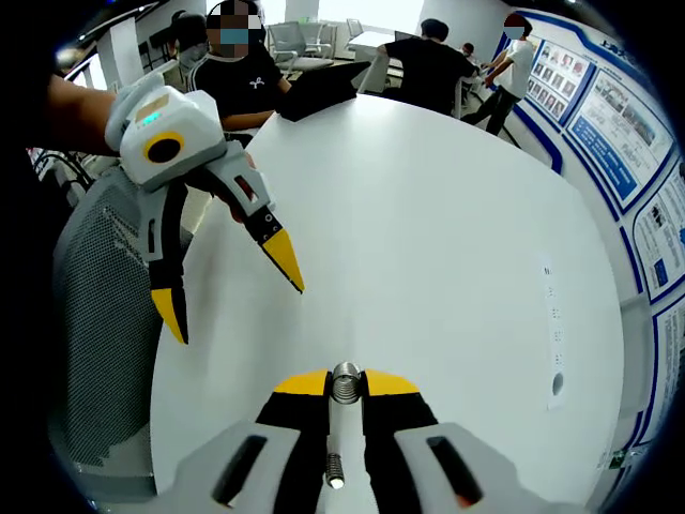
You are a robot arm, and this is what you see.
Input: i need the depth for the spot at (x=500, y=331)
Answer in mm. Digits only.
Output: 244
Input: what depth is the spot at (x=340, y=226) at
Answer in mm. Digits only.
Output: 286
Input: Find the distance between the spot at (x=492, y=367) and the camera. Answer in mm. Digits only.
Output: 222
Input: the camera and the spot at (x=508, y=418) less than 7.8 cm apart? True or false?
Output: false
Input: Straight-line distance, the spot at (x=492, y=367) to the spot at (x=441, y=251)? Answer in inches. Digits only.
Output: 6.8
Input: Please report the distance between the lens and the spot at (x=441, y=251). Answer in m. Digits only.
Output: 0.287
